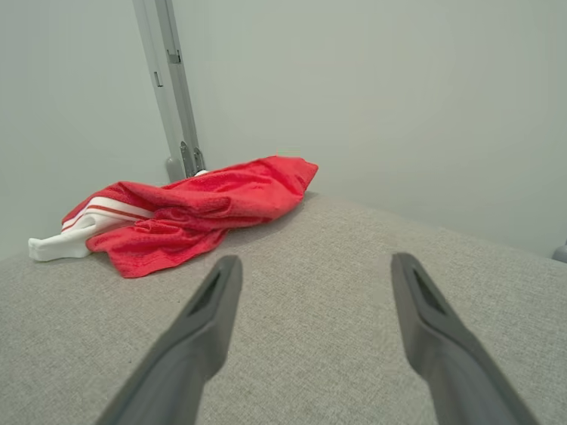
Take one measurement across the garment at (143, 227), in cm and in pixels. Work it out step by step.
True span: about 29.1 cm
Edges: (29, 247), (302, 200)
Apparent span = sqrt((302 - 29)^2 + (247 - 200)^2) = 277 px
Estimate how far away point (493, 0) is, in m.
0.514
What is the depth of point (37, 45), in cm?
73.1
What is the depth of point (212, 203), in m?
0.348
